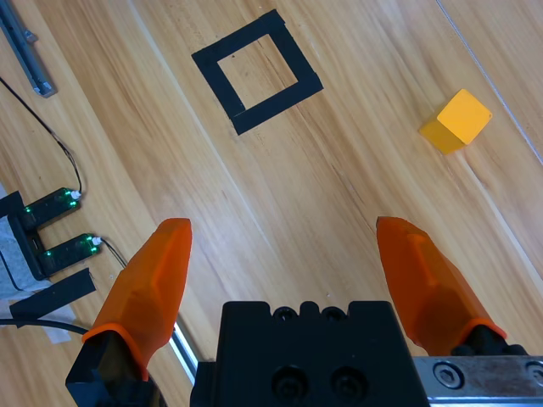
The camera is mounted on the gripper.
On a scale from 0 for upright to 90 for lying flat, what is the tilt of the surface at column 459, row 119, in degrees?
89°
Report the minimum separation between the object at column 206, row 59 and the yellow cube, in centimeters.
11 cm
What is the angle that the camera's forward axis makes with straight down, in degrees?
5°
